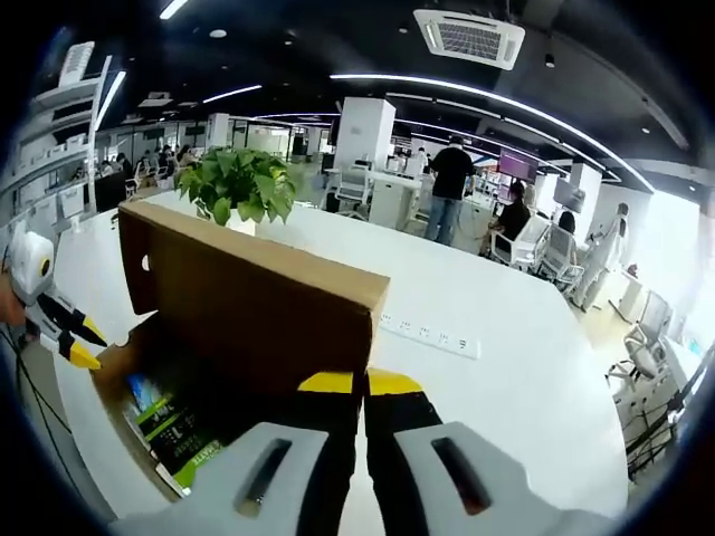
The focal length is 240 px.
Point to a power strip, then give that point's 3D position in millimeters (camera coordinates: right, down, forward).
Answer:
(429, 333), at (142, 139, 442)

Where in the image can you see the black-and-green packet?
(179,431)

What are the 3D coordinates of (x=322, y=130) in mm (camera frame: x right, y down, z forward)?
(-932, -3463, 5344)

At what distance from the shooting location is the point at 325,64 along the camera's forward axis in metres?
3.10

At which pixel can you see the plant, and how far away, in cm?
(236, 184), 51.9 cm

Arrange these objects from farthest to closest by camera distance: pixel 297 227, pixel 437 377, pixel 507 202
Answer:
pixel 507 202 → pixel 297 227 → pixel 437 377

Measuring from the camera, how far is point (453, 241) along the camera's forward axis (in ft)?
9.37

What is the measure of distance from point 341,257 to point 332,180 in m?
3.30

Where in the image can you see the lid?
(251, 295)

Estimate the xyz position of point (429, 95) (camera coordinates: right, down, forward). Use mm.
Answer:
(1530, -3623, 3945)

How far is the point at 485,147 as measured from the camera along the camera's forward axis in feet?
16.11

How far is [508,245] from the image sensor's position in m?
2.07

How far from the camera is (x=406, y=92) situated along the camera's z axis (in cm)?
407.5

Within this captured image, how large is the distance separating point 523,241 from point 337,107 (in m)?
5.24

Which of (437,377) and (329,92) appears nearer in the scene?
(437,377)

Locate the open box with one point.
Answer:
(117, 386)

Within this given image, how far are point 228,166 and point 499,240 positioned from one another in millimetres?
2513

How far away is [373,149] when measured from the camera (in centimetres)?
484.0

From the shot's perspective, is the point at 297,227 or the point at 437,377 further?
the point at 297,227

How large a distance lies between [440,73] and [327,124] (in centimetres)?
328.9

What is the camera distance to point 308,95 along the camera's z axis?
15.062ft

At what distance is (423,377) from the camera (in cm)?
34.0
